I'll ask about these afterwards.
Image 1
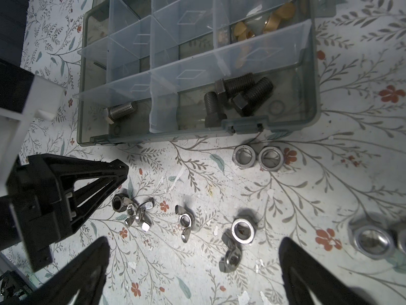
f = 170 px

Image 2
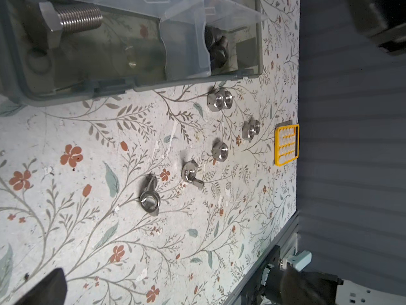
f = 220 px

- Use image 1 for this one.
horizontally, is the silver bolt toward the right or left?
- left
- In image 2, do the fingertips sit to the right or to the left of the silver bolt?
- right
